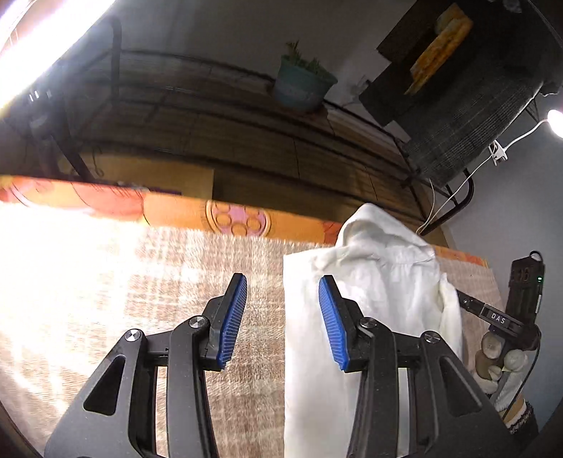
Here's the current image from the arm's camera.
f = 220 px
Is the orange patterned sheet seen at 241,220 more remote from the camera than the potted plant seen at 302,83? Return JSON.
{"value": false}
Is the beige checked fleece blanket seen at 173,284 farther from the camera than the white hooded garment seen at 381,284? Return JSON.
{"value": false}
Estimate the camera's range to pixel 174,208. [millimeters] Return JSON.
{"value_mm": 158}
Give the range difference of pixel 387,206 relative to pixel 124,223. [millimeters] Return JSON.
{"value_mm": 841}
